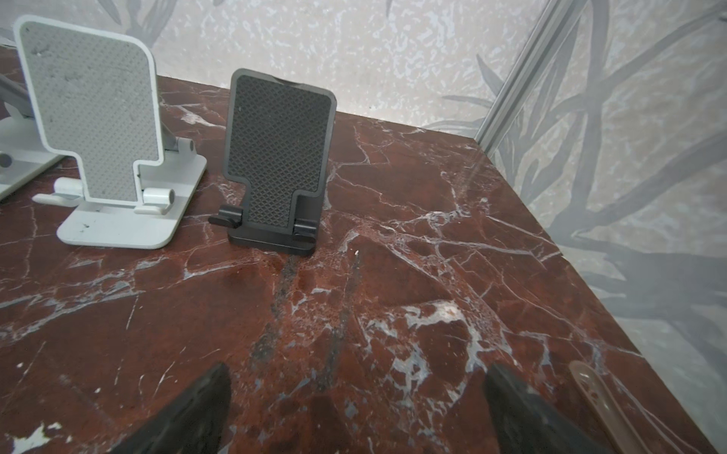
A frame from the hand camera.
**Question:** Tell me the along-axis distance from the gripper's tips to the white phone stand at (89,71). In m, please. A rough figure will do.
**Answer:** 0.11 meters ahead.

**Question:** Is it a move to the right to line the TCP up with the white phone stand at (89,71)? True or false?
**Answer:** false

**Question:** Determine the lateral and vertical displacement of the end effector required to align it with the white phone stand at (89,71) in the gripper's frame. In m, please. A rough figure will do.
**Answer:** Move the gripper 0.16 meters left and 0.10 meters up.

